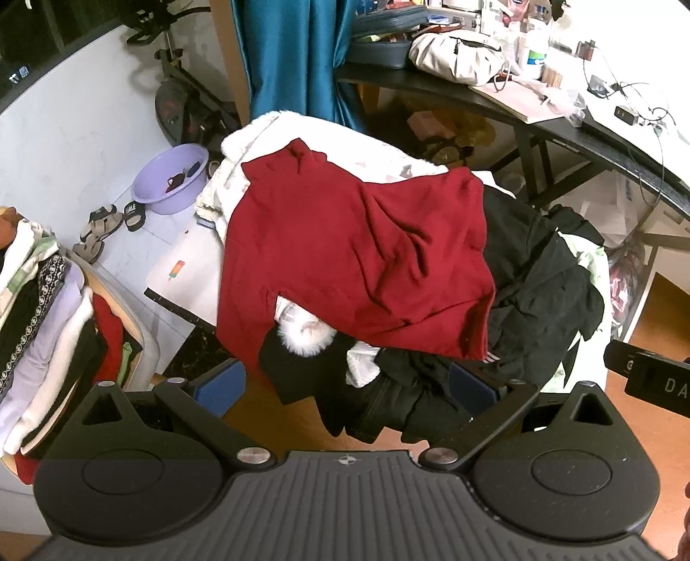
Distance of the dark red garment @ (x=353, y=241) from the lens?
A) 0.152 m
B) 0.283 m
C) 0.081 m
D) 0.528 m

D) 0.528 m

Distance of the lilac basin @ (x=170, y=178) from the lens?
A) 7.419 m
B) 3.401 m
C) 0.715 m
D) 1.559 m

D) 1.559 m

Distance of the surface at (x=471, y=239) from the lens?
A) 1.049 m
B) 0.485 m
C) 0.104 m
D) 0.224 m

B) 0.485 m

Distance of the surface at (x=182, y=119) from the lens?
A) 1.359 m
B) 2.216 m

A) 1.359 m

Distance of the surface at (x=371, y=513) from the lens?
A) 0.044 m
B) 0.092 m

A) 0.044 m

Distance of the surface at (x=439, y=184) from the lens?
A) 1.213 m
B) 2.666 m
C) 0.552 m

C) 0.552 m

